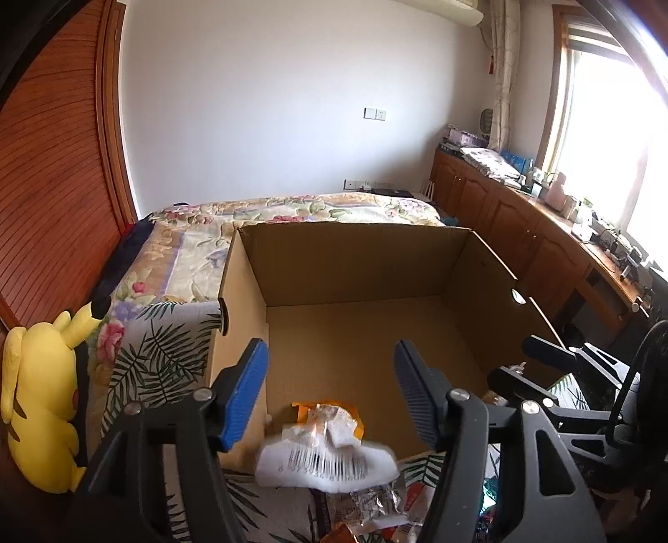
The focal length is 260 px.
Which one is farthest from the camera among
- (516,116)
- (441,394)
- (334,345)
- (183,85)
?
(516,116)

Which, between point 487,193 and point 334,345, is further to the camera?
point 487,193

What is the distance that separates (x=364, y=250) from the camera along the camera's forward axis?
0.302 m

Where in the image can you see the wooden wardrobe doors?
(54,167)

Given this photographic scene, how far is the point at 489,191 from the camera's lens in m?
1.347

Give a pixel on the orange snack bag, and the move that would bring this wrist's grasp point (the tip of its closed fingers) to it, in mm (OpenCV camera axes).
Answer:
(328, 443), offset (-2, 56, -11)

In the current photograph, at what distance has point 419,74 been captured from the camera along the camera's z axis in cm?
138.6

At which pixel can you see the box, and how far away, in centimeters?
(355, 259), 30.9 centimeters

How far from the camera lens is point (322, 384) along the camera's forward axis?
0.262m

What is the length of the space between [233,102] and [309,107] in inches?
20.74

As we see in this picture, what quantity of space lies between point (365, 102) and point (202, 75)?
45.87 inches

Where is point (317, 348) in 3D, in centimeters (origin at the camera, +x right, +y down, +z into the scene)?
(-1.8, 8.3, 29.7)

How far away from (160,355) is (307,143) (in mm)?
1762

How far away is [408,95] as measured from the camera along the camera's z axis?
1.502m

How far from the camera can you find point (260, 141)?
62.04 inches

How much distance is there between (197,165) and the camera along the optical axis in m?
1.568

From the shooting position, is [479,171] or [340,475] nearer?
[340,475]

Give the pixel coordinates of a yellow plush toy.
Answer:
[40, 401]

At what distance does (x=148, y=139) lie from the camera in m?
1.301

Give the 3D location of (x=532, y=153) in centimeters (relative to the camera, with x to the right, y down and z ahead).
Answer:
(140.5, -87.4, 123.2)

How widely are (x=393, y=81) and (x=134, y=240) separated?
73.60 inches
